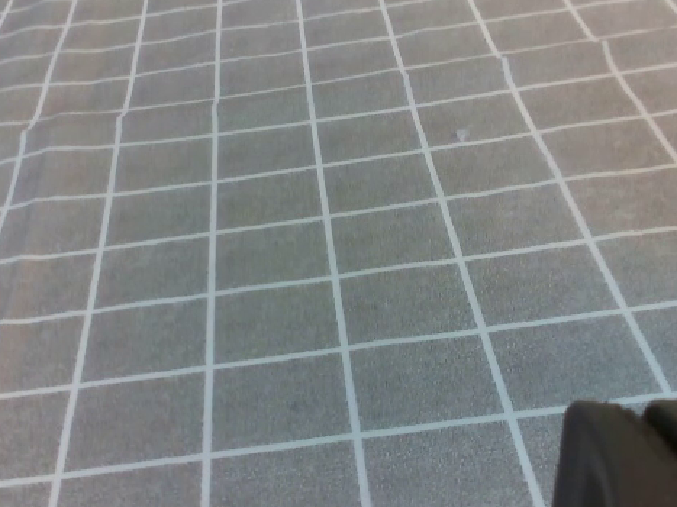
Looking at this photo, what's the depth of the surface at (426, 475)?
26.3 centimetres, roughly.
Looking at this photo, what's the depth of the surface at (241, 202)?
37.9 centimetres, roughly.
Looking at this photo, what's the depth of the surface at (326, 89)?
44.9 centimetres, roughly.
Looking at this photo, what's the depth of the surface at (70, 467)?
27.4 centimetres, roughly.
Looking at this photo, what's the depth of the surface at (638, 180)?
36.9 centimetres, roughly.
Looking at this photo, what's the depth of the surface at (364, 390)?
29.0 centimetres, roughly.
